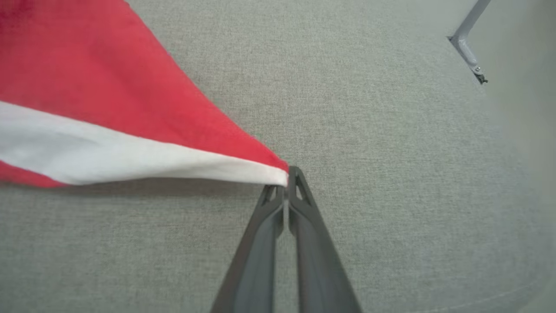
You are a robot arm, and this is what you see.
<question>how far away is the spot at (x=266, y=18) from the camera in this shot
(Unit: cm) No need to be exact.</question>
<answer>I'd estimate 19 cm.</answer>
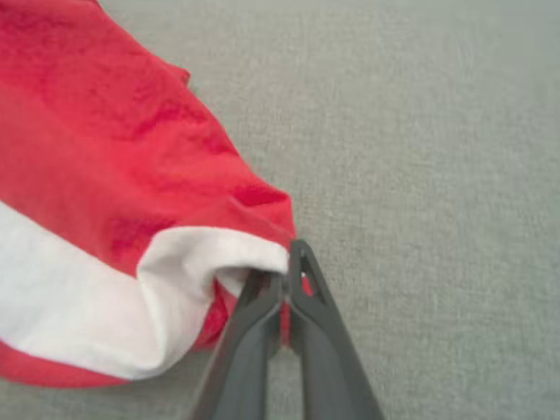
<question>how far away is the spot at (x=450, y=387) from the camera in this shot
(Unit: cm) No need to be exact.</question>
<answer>I'd estimate 12 cm.</answer>
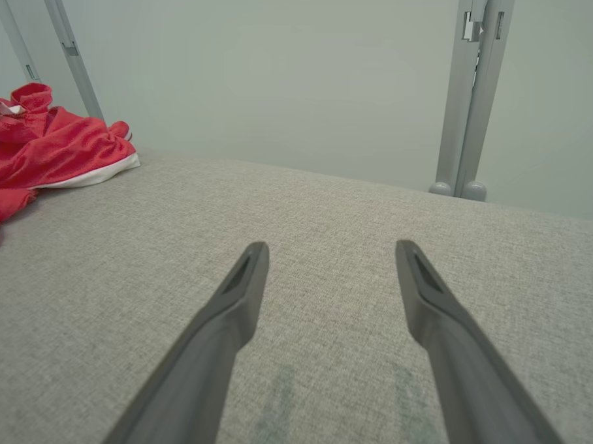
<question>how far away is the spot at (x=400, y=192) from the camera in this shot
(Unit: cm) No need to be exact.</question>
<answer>I'd estimate 28 cm.</answer>
